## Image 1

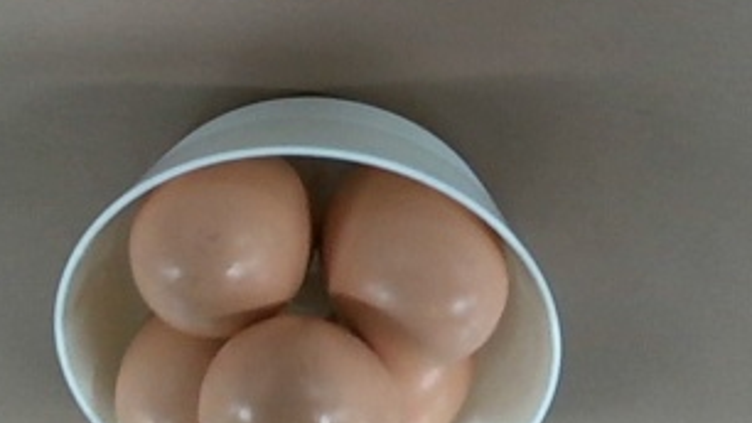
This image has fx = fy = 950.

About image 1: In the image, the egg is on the left.
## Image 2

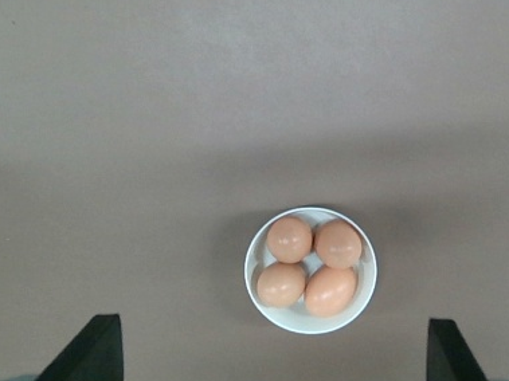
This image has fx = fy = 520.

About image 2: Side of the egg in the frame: right.
